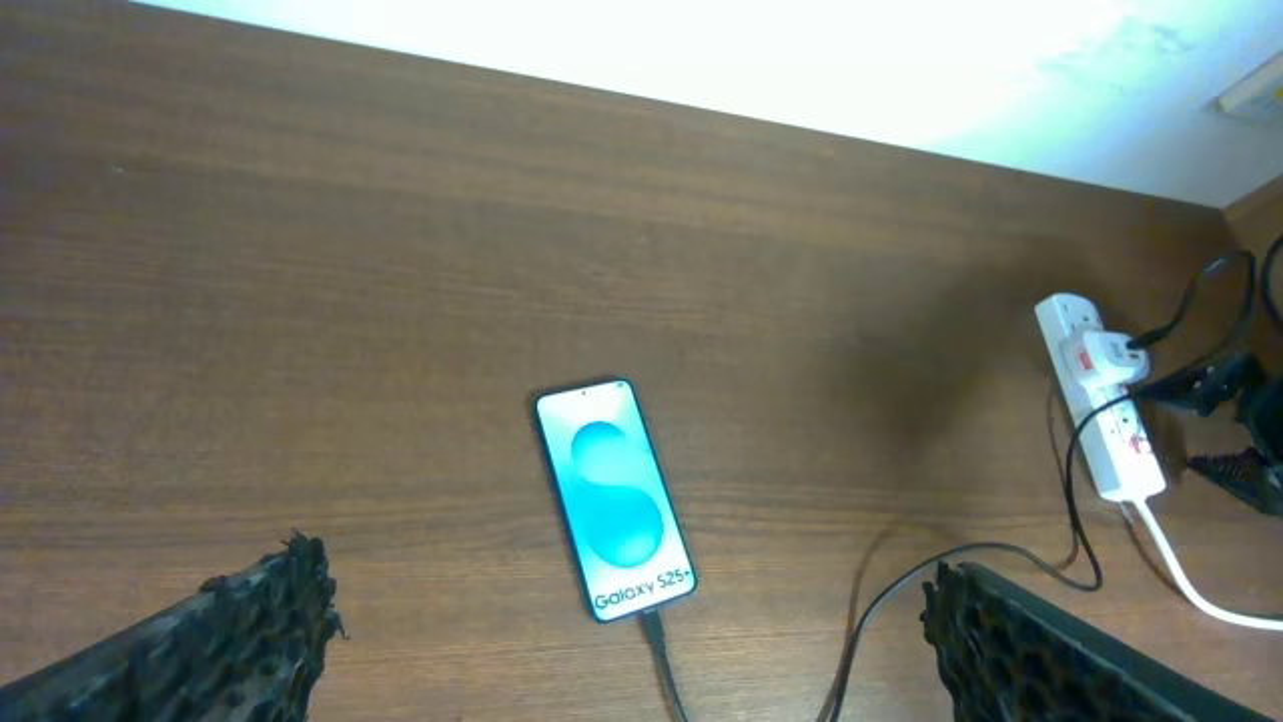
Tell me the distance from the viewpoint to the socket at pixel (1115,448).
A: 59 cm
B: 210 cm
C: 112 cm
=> A
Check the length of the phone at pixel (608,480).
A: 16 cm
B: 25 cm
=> A
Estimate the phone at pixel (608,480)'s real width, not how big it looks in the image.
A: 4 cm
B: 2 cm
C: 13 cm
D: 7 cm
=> D
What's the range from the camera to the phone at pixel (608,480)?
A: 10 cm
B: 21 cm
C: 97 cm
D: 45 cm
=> D
